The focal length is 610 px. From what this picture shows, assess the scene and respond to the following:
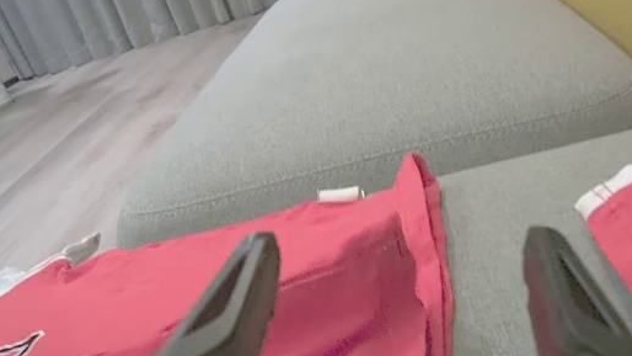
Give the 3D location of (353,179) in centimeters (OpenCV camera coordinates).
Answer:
(3.4, 0.1, 54.7)

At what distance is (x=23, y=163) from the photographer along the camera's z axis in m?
2.223

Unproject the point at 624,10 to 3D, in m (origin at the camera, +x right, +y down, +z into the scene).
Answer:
(0.356, -0.195, 0.667)

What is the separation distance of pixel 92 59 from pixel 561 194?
3.901 meters

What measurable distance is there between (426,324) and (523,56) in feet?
1.410

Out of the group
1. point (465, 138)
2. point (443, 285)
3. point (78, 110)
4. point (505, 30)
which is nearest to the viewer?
point (443, 285)

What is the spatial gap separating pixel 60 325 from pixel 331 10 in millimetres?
785

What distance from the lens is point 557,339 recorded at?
0.272 ft

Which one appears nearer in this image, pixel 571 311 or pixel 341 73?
pixel 571 311

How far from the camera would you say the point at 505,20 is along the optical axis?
0.704m

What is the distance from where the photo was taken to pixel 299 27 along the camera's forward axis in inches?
38.29

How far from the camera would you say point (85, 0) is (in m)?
3.720

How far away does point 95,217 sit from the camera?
5.135ft

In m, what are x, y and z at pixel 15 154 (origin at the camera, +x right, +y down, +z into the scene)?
(-1.087, -0.082, 2.352)

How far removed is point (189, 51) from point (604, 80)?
2.833 m

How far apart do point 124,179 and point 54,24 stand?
2440 mm

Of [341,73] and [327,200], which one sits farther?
[341,73]

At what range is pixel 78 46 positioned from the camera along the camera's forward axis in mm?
3833

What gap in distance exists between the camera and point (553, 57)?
1.877 ft

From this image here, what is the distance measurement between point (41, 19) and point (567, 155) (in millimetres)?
3950

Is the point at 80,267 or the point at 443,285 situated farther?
the point at 80,267

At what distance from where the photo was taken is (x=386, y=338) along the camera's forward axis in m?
0.233

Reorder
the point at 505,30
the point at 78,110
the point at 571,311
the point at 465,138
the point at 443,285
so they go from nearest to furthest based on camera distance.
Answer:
the point at 571,311
the point at 443,285
the point at 465,138
the point at 505,30
the point at 78,110
